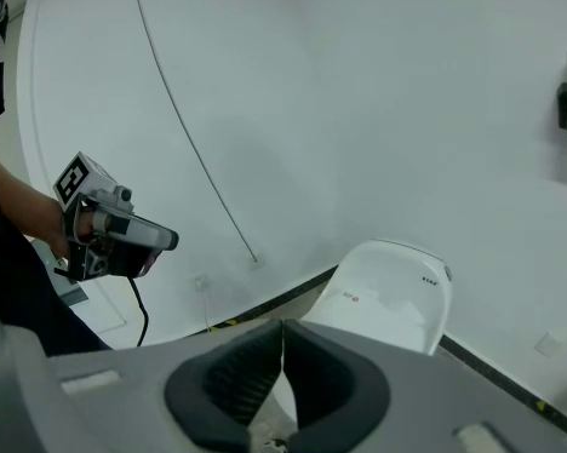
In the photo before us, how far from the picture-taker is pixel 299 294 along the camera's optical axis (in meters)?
1.277

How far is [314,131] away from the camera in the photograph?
100.6 cm

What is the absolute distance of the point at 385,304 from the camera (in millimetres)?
550

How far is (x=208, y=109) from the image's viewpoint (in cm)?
74.2

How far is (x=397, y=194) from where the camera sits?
2.484 ft

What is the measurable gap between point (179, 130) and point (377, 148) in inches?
35.89

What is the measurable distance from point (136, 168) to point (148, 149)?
0.103 meters

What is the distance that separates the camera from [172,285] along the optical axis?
0.880m

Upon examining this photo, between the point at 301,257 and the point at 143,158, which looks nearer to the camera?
the point at 143,158

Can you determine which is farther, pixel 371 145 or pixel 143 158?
pixel 371 145

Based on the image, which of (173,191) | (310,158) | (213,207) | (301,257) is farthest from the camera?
(301,257)

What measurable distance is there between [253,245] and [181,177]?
52.2cm

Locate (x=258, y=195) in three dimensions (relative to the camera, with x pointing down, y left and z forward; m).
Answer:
(-0.166, 0.133, 0.969)

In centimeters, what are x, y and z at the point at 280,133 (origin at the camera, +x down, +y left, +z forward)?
(-49.9, 1.6, 92.5)

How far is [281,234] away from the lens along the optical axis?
109.5 centimetres

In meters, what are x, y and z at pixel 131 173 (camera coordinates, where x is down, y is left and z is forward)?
(-0.238, 0.683, 0.669)

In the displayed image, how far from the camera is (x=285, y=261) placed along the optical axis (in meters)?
1.158

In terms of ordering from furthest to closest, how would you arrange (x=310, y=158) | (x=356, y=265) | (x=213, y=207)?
1. (x=310, y=158)
2. (x=213, y=207)
3. (x=356, y=265)

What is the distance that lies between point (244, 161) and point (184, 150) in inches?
11.40

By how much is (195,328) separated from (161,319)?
220 millimetres

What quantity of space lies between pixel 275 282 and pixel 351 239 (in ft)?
1.885

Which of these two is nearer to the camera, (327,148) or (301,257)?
(327,148)

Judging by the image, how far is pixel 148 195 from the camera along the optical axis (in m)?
0.728
